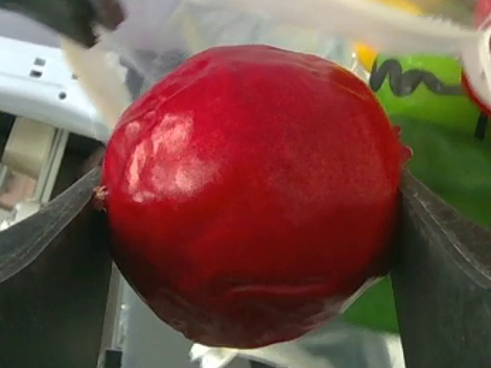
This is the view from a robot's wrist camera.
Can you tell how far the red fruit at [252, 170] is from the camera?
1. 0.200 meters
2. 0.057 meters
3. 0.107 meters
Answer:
3
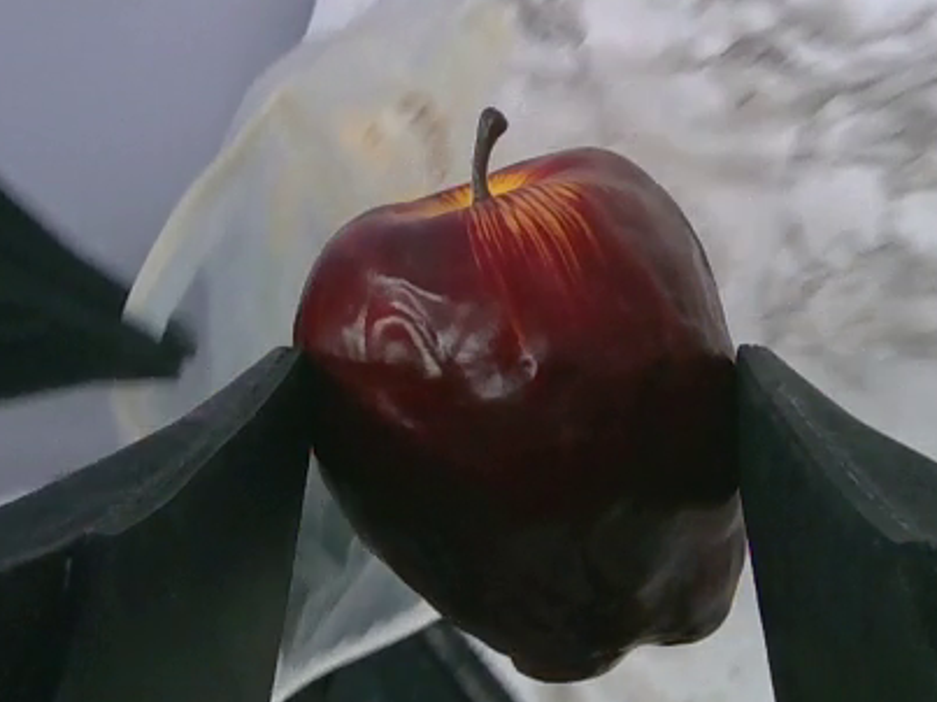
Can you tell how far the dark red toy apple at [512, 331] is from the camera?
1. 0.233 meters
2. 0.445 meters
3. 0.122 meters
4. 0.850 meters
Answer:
3
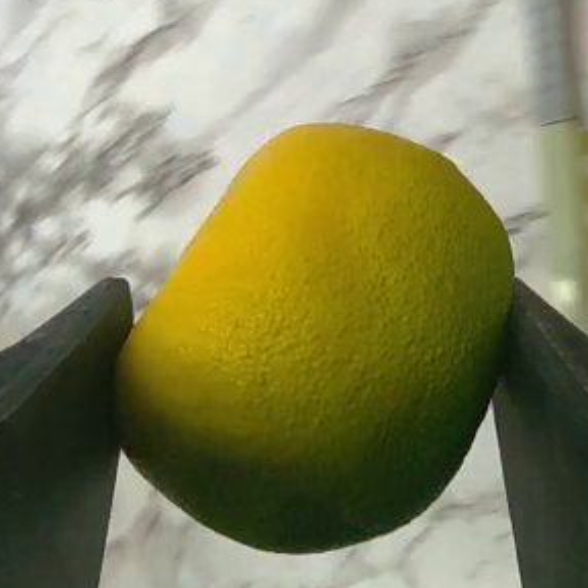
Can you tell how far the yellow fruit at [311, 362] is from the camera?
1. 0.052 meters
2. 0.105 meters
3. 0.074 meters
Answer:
2
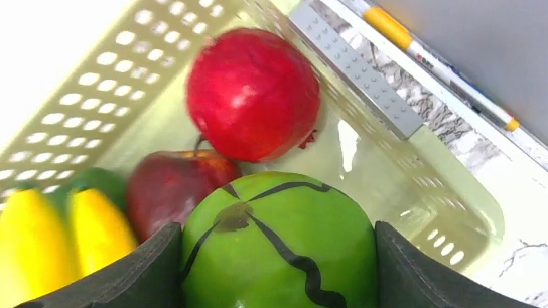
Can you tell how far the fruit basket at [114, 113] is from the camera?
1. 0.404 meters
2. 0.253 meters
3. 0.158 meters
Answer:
2
